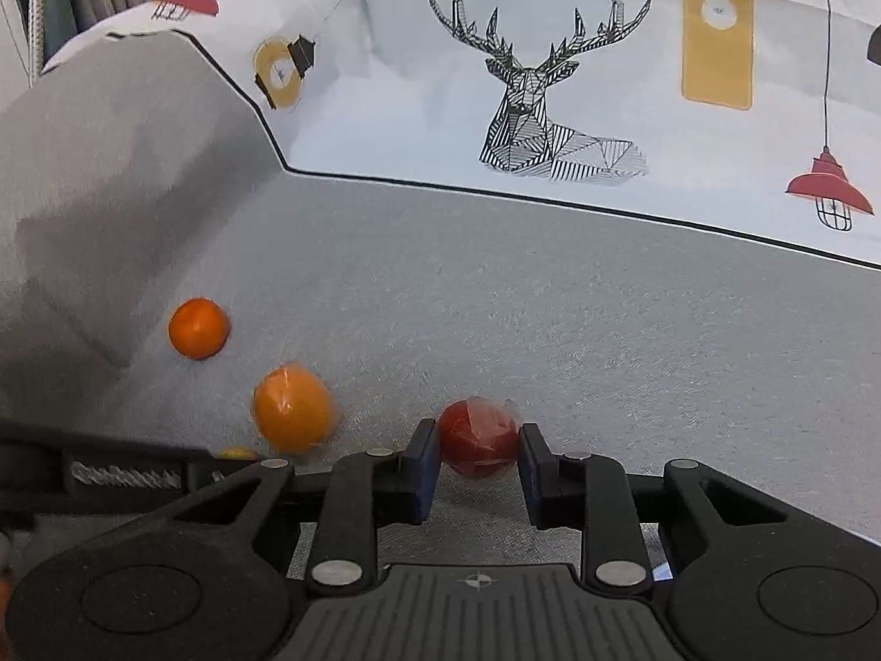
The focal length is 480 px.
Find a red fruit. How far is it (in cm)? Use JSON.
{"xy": [478, 439], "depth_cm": 13.4}
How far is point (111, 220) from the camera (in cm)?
21.5
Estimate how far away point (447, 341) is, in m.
0.25
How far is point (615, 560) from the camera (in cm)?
6.0
